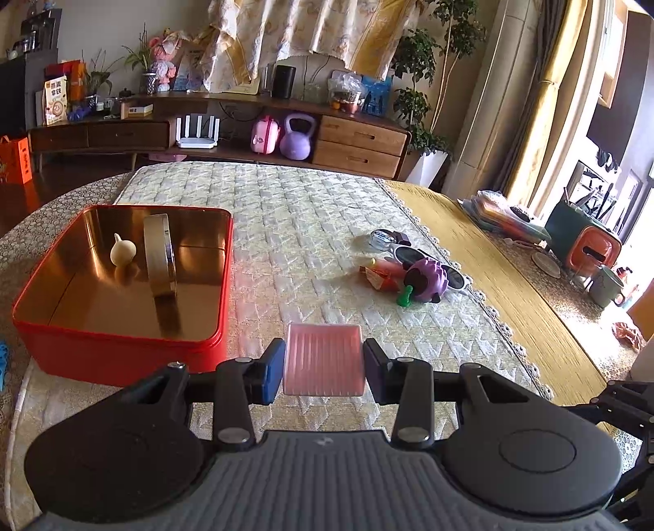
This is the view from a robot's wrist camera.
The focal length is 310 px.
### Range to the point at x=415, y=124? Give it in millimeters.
About 1658 mm.

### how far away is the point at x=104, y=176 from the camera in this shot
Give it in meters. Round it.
About 1.41 m.

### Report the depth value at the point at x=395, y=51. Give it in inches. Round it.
About 55 in.

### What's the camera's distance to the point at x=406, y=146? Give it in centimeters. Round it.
About 162 cm.

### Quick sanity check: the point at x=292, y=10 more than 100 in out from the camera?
Nope.

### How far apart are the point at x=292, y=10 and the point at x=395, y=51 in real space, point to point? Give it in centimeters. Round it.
About 63 cm.

